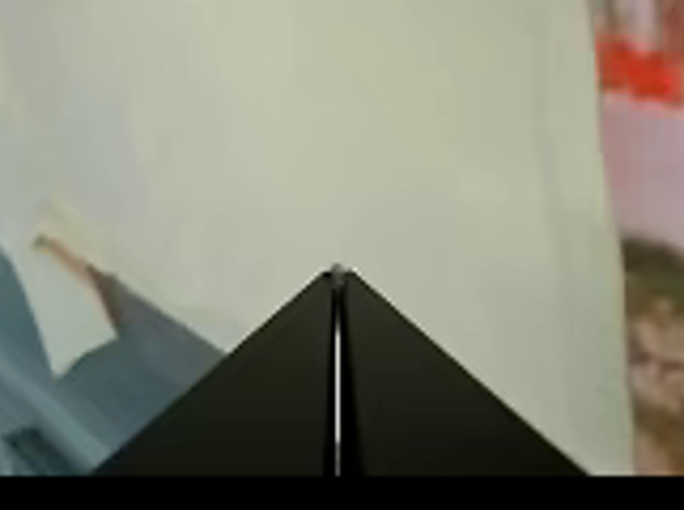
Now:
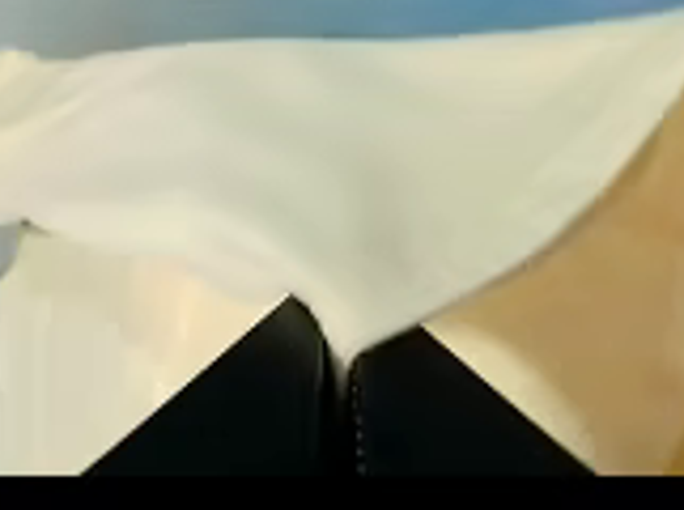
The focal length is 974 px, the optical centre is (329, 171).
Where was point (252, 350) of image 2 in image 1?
on the gripper
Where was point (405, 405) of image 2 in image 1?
on the gripper
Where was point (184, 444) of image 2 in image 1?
on the gripper
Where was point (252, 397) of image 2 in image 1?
on the gripper
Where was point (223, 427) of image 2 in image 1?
on the gripper
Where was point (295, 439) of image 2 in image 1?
on the gripper
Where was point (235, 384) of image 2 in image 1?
on the gripper
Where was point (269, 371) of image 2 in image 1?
on the gripper
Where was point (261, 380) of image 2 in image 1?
on the gripper
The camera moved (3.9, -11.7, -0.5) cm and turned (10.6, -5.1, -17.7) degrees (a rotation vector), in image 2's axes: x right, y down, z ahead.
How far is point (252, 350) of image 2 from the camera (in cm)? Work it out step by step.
In image 1: it moves with the camera, so can't triangulate
Estimated depth ≈ 15.9 cm
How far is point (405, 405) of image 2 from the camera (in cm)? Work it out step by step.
In image 1: it moves with the camera, so can't triangulate
Estimated depth ≈ 13.9 cm
